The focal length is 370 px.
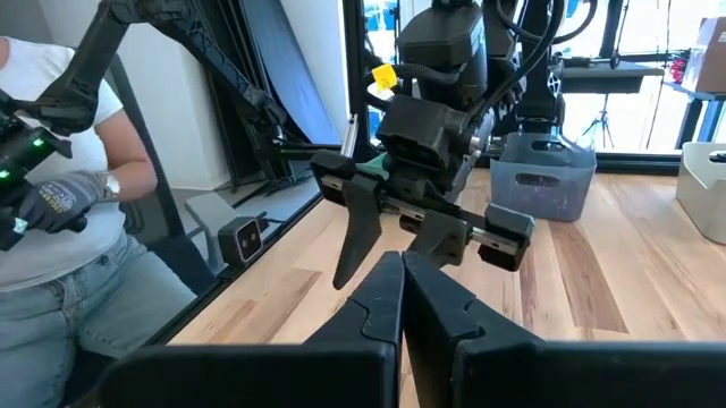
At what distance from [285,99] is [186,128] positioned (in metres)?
0.798

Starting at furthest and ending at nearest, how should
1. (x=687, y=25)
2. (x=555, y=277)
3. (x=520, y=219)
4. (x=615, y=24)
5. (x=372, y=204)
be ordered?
(x=687, y=25) → (x=615, y=24) → (x=555, y=277) → (x=372, y=204) → (x=520, y=219)

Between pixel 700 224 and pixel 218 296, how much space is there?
1.959 feet

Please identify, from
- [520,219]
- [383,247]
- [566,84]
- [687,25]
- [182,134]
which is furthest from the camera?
[182,134]

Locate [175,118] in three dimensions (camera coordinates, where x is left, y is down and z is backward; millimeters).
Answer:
(1498, -666, -2828)

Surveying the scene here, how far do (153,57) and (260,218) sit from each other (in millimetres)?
2845

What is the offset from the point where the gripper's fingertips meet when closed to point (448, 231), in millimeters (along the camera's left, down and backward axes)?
(-45, 0, -148)

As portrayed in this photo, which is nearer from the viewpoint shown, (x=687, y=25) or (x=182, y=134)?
(x=687, y=25)

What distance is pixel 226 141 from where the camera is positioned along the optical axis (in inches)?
119.14

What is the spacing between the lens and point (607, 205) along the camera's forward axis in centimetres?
56.1

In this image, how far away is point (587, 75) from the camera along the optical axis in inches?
39.60

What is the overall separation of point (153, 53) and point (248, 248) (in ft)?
9.420

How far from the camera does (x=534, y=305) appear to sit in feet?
1.196

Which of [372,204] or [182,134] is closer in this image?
[372,204]

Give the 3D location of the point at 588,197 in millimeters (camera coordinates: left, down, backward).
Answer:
(-352, -11, -591)

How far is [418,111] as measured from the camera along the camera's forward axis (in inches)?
9.72

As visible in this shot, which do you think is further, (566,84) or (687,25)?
(687,25)

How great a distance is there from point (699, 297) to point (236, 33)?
3.075 m

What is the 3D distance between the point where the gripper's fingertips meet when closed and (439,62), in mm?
197

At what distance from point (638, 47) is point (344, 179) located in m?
2.709

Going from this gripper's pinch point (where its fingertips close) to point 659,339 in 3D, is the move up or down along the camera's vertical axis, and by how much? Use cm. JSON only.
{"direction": "down", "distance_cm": 9.9}

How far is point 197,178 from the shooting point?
298.9cm

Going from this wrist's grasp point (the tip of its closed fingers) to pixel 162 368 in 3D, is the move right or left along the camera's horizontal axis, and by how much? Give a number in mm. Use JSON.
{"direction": "left", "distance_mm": 30}

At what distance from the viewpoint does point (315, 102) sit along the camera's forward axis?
353.1 centimetres

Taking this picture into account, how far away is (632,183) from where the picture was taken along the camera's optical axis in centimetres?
63.5

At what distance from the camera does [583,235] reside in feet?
1.587

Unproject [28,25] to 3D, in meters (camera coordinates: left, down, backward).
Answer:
(2.397, -1.261, -2.578)
